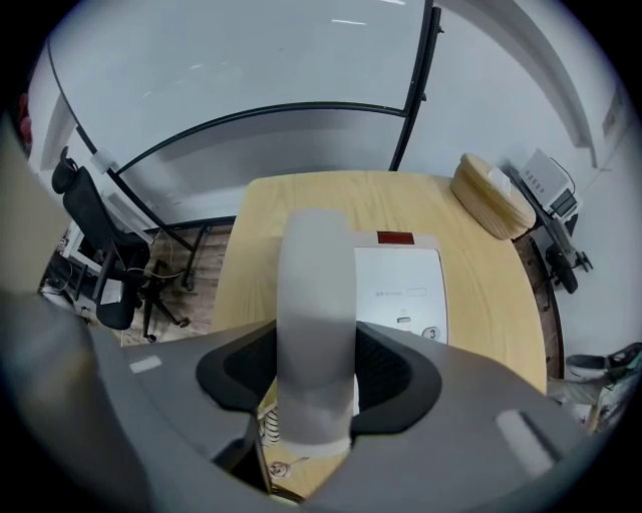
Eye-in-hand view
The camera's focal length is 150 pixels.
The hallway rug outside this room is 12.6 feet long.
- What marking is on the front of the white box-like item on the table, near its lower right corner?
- It has a small round mark with the number 3 in it.
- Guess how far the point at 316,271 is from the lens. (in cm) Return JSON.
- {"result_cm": 9.0}
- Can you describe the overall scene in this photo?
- A gripper holds a pale, upright object over a light wooden table, where a white box-like item and a woven basket also sit. Behind the table is a large whiteboard on a black frame against a white wall. A black office chair stands on the left, and some equipment and shoes are on the right.
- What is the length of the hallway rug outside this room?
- 12.6 feet
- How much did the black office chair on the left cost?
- The photo can't show what the chair cost, so I can't tell.
